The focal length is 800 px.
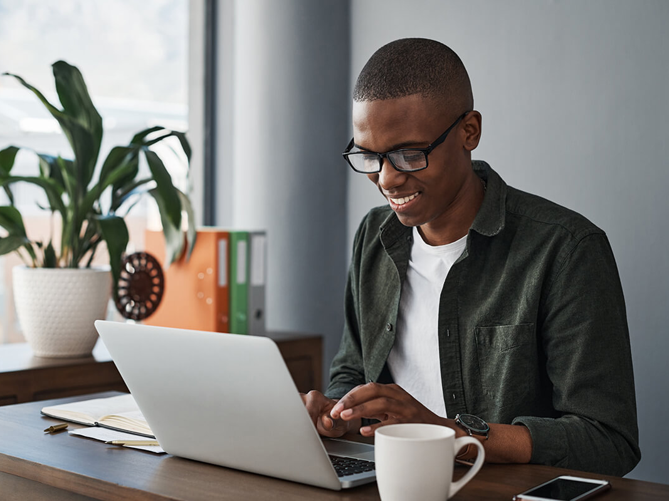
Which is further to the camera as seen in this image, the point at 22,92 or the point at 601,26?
the point at 22,92

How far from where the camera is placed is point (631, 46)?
2.09 meters

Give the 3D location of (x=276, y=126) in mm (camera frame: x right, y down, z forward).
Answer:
(-207, -442, 2825)

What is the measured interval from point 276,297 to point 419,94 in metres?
1.58

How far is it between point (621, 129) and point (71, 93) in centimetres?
149

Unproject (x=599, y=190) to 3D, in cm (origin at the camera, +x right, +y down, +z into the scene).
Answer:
(71, -16, 215)

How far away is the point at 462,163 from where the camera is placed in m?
1.52

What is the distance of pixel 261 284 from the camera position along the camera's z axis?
2654mm

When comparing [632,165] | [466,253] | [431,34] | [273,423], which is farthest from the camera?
[431,34]

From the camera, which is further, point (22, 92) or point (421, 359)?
point (22, 92)

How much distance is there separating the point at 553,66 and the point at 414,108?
982mm

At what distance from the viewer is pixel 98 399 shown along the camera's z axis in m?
1.52

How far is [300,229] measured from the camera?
112 inches

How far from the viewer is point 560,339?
4.49ft

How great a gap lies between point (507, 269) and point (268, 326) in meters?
1.58

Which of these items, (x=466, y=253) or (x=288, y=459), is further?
(x=466, y=253)

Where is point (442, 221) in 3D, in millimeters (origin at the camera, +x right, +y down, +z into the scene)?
(219, -59, 1612)

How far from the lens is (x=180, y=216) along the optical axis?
7.52 feet

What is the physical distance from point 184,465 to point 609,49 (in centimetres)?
162

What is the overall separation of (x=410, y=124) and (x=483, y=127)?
3.41 ft

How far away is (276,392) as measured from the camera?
96cm

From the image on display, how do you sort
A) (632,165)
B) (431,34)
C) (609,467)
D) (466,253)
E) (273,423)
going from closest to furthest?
(273,423)
(609,467)
(466,253)
(632,165)
(431,34)

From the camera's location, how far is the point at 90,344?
2.24 meters
